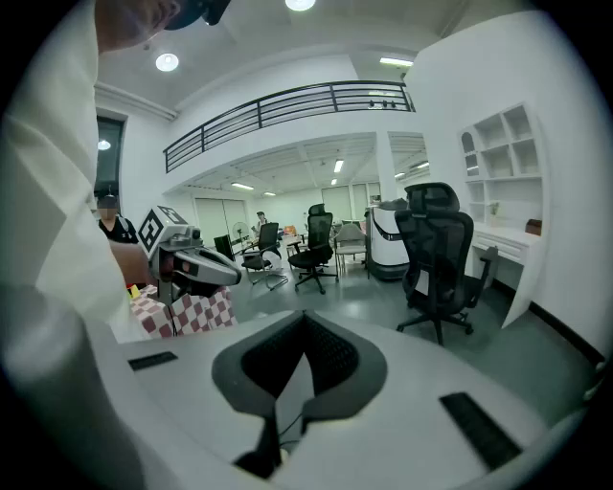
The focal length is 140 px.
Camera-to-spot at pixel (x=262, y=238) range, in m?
2.43

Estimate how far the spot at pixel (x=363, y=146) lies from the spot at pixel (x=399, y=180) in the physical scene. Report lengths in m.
3.27

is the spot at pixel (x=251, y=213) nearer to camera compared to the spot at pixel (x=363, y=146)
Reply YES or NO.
NO

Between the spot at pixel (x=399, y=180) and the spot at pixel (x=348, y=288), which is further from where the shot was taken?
spot at pixel (x=399, y=180)

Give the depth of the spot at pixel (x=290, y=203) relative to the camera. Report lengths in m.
5.33

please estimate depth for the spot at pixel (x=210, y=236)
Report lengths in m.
4.85

